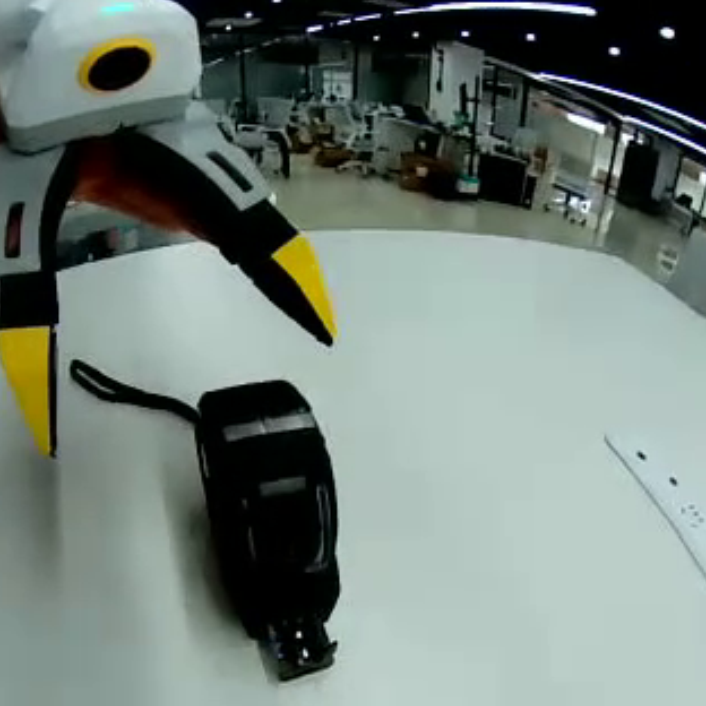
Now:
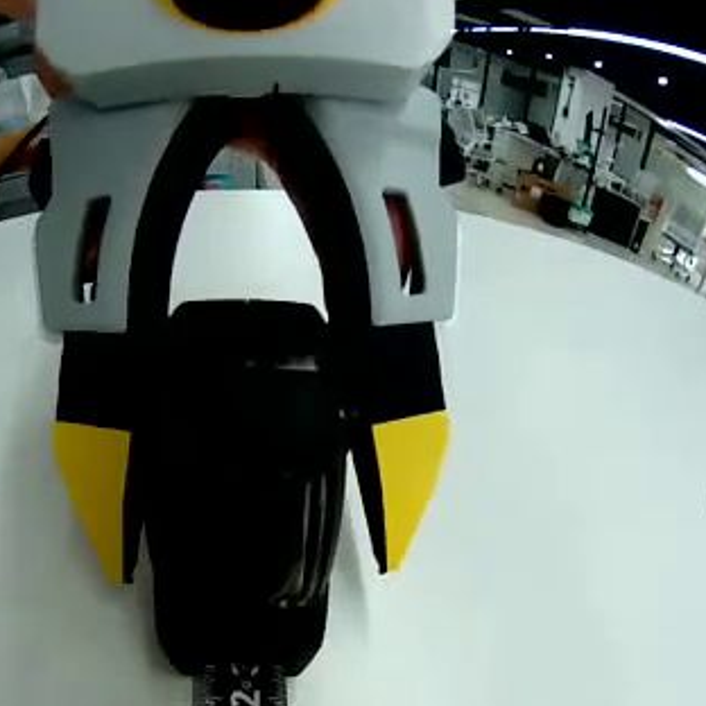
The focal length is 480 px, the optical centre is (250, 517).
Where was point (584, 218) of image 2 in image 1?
[472, 186]
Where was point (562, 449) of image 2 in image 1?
[467, 426]
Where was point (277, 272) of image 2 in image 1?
[215, 325]
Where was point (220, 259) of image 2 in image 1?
[164, 319]
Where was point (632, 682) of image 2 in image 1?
[552, 579]
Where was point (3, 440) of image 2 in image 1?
[40, 503]
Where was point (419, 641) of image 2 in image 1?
[389, 580]
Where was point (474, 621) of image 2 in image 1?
[423, 560]
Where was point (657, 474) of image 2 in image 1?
[550, 426]
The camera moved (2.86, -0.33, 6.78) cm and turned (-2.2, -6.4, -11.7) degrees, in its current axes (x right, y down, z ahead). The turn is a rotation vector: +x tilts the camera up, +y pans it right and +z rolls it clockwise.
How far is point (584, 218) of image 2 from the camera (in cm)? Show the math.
In image 1: (472, 186)
Lens distortion: too large to triangulate
Depth by eye ≈ 286.4 cm
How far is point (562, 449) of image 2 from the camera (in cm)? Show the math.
In image 1: (467, 426)
Lens distortion: too large to triangulate
Depth by eye ≈ 20.3 cm
